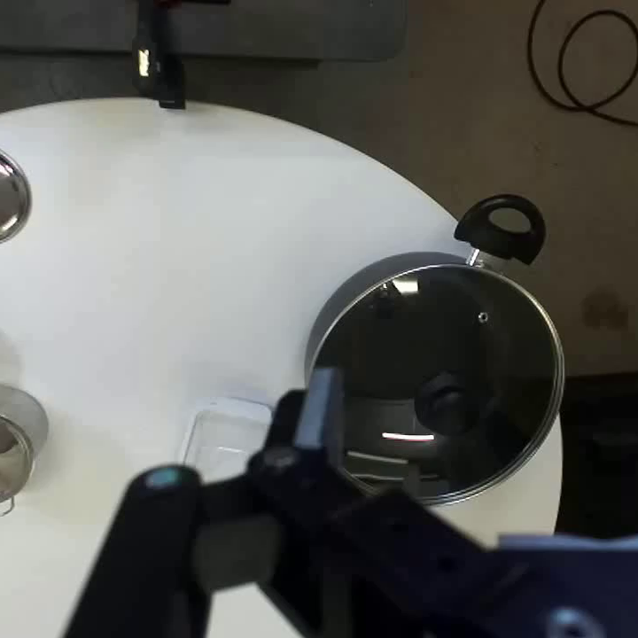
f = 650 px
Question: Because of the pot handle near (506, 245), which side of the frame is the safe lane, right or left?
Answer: Left

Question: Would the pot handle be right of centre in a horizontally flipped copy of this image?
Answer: No

